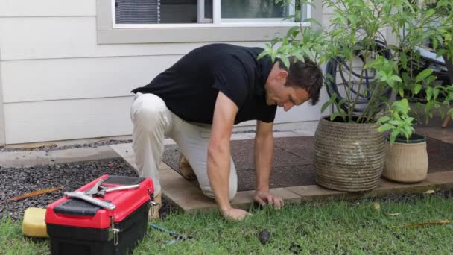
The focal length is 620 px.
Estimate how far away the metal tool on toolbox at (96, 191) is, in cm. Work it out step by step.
Opposite edges: (64, 194), (139, 185)
Physical size ≈ 33.7 cm
Size in the image = sqrt((139 - 64)^2 + (194 - 185)^2) = 76 px
Distance = focal length * physical size / size in the image = 620 * 33.7 / 76 = 274.9 cm
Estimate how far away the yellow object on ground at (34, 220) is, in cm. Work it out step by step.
Opposite edges: (34, 207), (34, 237)
Physical size ≈ 14.7 cm
Size in the image = 237 - 207 = 30 px
Distance = focal length * physical size / size in the image = 620 * 14.7 / 30 = 303.8 cm
